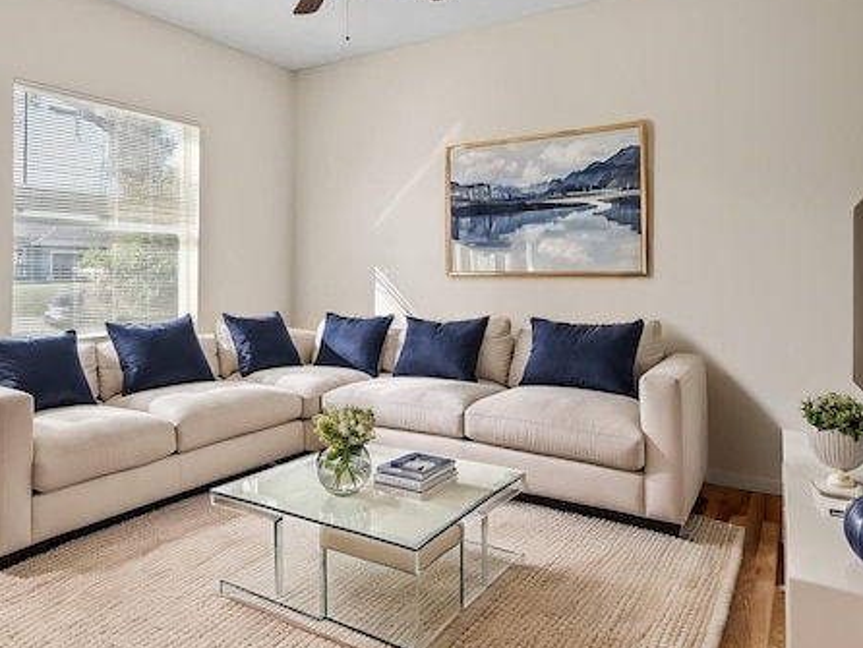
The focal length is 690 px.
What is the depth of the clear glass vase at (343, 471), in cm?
248.4
